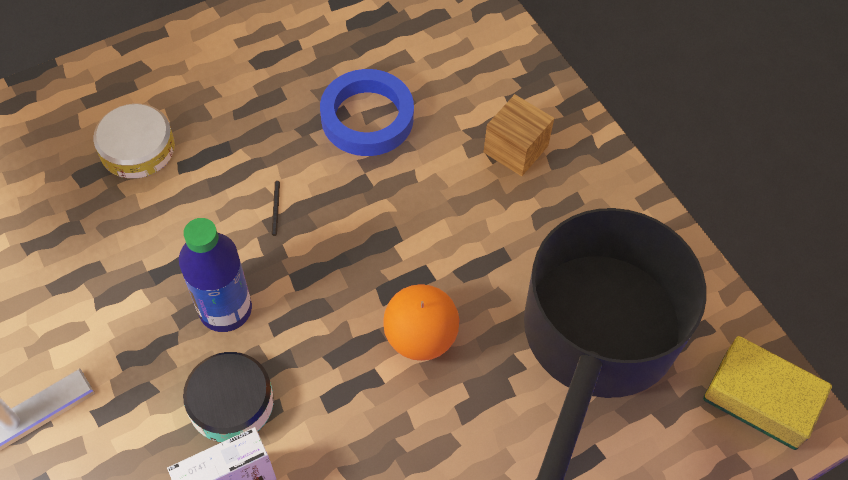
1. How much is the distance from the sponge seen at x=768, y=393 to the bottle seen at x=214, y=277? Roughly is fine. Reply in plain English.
Somewhere around 548mm.
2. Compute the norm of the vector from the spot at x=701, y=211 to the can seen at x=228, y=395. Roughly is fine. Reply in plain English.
Straight line: 1274mm.
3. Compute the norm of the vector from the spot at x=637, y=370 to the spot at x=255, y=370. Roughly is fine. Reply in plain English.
Best guess: 370mm.
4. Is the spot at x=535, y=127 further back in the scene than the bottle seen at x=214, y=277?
Yep
